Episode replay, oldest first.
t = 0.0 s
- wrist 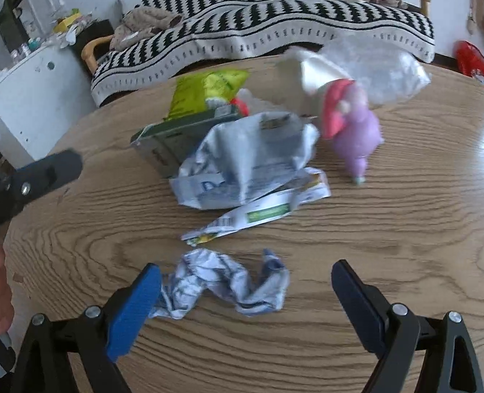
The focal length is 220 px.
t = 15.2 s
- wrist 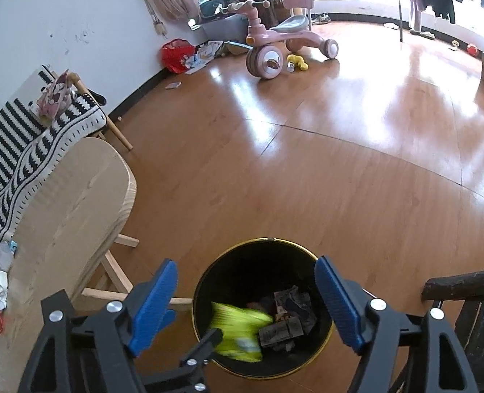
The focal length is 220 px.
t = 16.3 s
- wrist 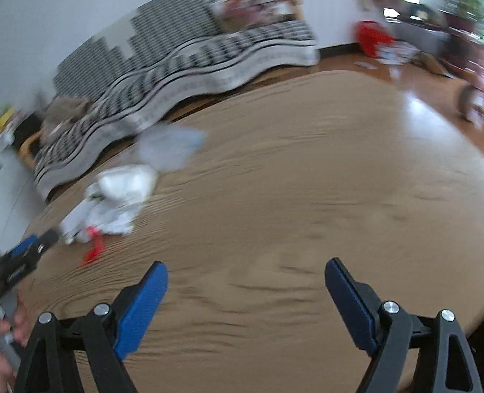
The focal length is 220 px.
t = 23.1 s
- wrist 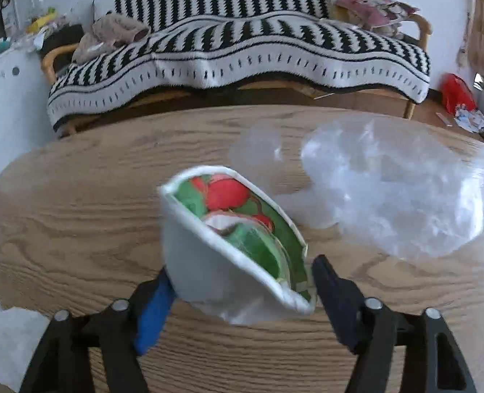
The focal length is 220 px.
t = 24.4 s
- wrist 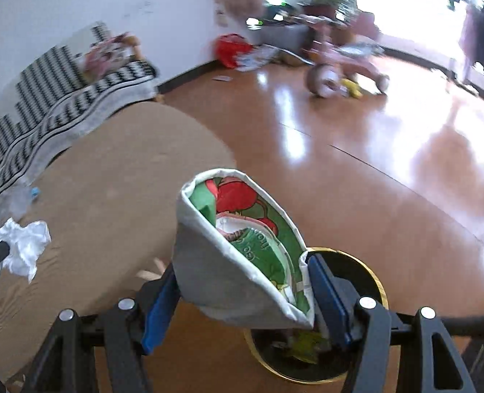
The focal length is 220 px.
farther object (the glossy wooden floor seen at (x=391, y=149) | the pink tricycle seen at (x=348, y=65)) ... pink tricycle
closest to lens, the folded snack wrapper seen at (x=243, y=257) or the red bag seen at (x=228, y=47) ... folded snack wrapper
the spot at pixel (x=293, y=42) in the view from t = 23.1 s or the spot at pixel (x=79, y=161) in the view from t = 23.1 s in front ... spot at pixel (x=79, y=161) in the view from t = 23.1 s
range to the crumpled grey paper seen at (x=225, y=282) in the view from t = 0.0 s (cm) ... 12.5
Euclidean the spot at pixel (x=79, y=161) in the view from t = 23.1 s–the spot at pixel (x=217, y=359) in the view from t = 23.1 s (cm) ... 27.9
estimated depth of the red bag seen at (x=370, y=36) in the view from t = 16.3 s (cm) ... 132.3
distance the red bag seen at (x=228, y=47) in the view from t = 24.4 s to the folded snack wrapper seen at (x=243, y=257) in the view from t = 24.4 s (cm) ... 225.0
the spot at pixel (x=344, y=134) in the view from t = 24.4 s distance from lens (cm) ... 97.1
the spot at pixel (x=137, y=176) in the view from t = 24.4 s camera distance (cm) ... 31.4
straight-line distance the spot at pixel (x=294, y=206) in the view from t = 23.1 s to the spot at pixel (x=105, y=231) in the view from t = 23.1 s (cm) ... 15.5
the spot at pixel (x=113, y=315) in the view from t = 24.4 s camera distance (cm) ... 6.1
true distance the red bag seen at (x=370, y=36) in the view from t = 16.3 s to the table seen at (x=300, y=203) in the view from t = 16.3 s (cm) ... 207.8
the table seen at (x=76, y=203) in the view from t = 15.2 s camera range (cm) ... 32.5
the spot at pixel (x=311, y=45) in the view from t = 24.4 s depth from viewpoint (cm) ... 182.3
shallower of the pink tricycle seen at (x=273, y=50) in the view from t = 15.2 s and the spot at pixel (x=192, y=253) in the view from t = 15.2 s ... spot at pixel (x=192, y=253) in the view from t = 15.2 s
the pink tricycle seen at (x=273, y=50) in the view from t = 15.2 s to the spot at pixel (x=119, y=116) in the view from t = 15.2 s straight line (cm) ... 146.6
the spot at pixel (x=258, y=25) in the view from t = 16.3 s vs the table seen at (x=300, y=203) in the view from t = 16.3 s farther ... spot at pixel (x=258, y=25) in the view from t = 16.3 s
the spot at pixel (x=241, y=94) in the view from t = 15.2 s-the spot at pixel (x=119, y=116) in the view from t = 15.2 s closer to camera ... spot at pixel (x=241, y=94) in the view from t = 15.2 s
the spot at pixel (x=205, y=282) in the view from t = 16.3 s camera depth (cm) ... 21.1
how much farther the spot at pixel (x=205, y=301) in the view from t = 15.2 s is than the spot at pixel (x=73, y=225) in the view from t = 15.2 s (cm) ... 8.3
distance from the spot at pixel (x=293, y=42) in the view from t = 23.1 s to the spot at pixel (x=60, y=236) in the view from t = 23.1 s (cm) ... 73.2
